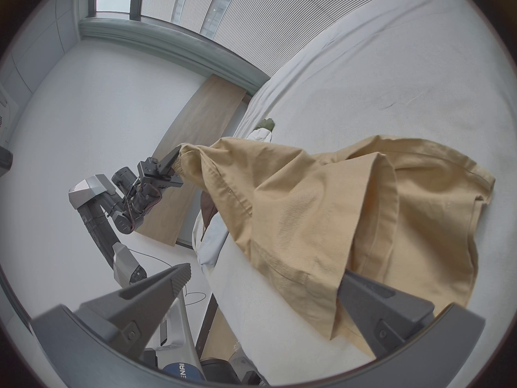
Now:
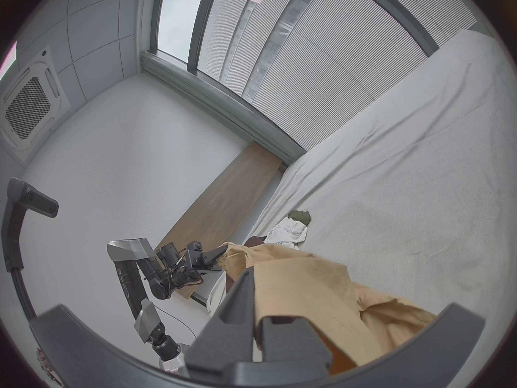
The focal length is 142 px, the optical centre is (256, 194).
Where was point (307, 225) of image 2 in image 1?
[271, 130]
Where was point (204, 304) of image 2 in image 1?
[190, 247]
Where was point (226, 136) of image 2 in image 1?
[182, 75]
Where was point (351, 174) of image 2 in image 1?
[312, 73]
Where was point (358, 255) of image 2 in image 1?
[324, 128]
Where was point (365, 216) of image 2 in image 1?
[328, 96]
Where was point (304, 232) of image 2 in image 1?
[269, 136]
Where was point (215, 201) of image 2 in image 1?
[179, 141]
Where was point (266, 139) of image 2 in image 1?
[225, 69]
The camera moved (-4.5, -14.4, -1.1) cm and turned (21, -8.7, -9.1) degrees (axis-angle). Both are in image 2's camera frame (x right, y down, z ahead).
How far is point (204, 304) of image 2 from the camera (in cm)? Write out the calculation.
Match in image 1: (190, 247)
Lens distortion: too large to triangulate
Depth ≈ 79.9 cm
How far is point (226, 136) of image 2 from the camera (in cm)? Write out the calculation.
Match in image 1: (182, 75)
Lens distortion: too large to triangulate
Depth ≈ 143.3 cm
